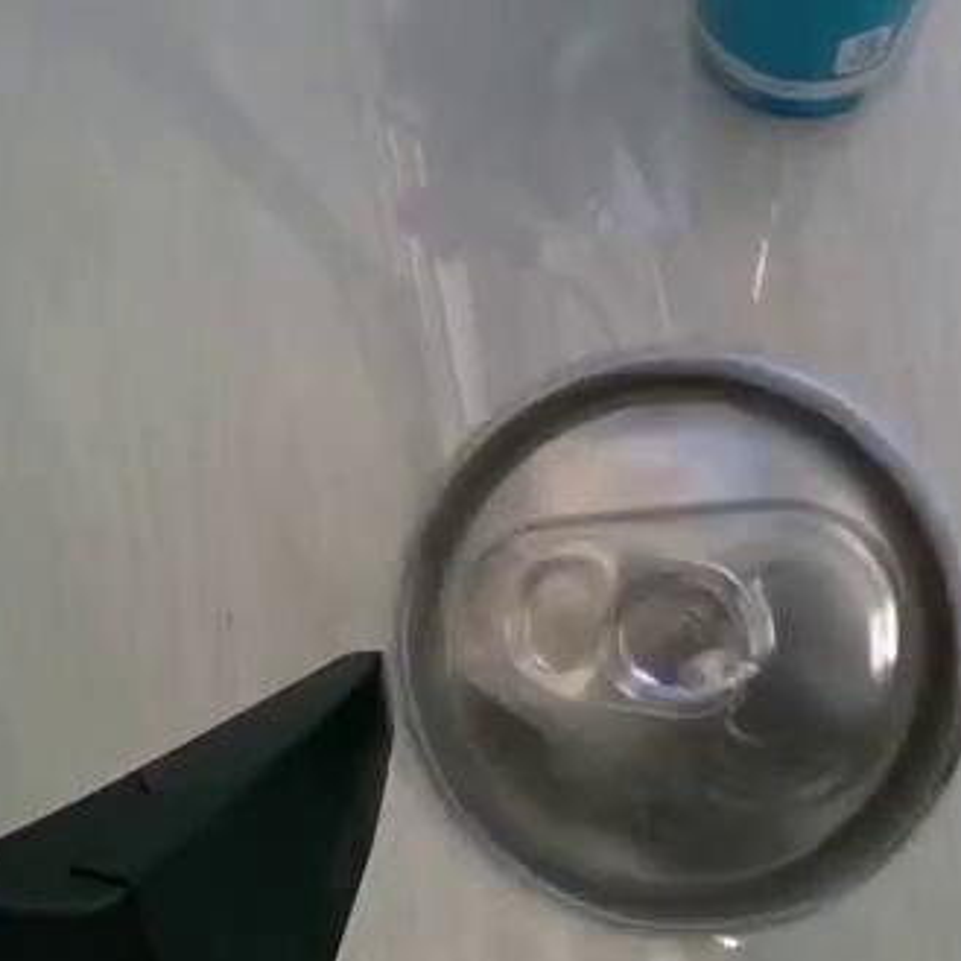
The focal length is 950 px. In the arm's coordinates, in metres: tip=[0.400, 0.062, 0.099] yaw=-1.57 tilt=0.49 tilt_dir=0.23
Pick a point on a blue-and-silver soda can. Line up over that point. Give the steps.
Blue-and-silver soda can: pixel (795, 54)
Where the gripper would land: (690, 689)
Offset right in the picture ≈ 0.020 m
Offset up in the picture ≈ 0.125 m
Picture right, in the arm's axes = (cos(yaw), sin(yaw)) = (cos(-1.57), sin(-1.57)) = (0.001, -1.000)
Picture up, in the arm's axes = (-sin(yaw), cos(yaw)) = (1.000, 0.001)
Move = offset right * picture right + offset up * picture up = 0.020 * (0.001, -1.000) + 0.125 * (1.000, 0.001) = (0.125, -0.020) m
New position = tip + move = (0.400, 0.062) + (0.125, -0.020) = (0.525, 0.042) m
Distance to move = sqrt(0.125^2 + (-0.020)^2) = 0.127 m
Lined up already (within 0.02 m)? 0.127 >= 0.02, so no
